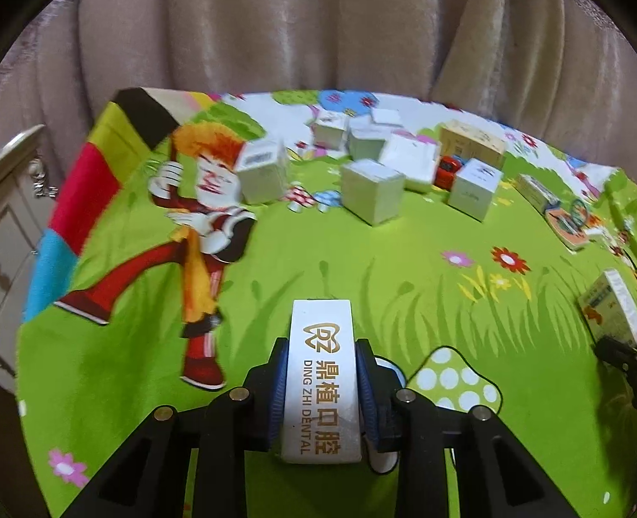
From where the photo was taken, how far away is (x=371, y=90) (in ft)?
1.26

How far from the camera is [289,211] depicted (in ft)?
0.73

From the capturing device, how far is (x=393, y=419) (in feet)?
0.22

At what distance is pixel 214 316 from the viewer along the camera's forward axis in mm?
147

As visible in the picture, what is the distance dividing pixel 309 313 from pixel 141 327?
0.315 ft

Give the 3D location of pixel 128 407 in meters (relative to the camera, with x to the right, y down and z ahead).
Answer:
(-0.099, 0.074, 0.090)

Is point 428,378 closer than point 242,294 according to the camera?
Yes

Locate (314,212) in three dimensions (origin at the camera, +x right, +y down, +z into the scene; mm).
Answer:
(-3, -41, 223)

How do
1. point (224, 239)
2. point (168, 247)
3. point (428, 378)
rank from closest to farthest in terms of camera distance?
point (428, 378) → point (168, 247) → point (224, 239)

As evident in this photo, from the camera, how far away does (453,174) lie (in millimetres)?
248

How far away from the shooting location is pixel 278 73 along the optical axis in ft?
1.23

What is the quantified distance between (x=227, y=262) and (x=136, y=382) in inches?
4.11

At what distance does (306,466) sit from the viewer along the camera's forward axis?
84mm

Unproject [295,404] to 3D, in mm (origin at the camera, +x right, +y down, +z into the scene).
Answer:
(-9, 57, 90)

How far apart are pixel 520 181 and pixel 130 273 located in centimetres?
43.9

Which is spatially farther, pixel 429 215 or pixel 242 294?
pixel 429 215

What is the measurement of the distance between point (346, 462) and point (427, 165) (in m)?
0.27

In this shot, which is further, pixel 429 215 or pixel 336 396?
pixel 429 215

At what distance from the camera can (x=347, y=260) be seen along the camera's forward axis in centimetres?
17.9

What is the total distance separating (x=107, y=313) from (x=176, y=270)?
5.6cm

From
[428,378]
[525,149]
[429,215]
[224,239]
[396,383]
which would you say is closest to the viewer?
[396,383]

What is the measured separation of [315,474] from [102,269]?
0.534ft

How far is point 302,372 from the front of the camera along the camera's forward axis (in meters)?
0.10
